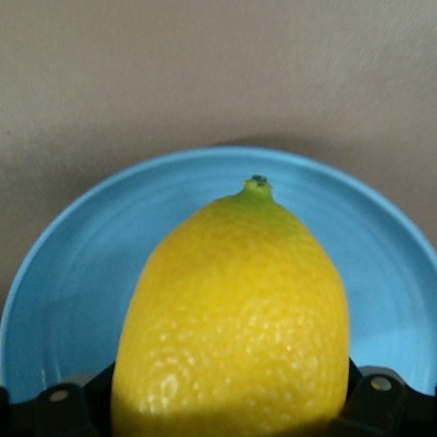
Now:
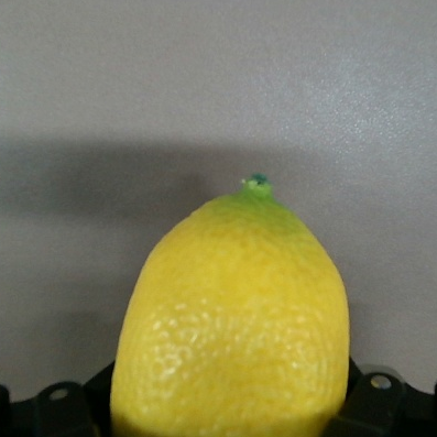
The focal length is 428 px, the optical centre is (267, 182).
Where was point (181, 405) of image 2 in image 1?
moved
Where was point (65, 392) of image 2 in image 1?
on the gripper
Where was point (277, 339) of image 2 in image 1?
moved
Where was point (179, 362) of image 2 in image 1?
moved
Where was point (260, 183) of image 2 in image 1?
moved
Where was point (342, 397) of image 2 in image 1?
on the gripper
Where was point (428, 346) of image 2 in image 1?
out of view
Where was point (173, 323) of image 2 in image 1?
moved
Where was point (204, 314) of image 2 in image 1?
moved
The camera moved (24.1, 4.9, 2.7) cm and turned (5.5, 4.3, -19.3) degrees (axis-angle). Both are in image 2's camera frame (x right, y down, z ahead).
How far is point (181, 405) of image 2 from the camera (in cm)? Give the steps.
In image 1: it moved, so can't triangulate
Depth by eye ≈ 8.6 cm
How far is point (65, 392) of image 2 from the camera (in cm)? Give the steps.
In image 1: it moves with the camera, so can't triangulate
Depth by eye ≈ 10.5 cm
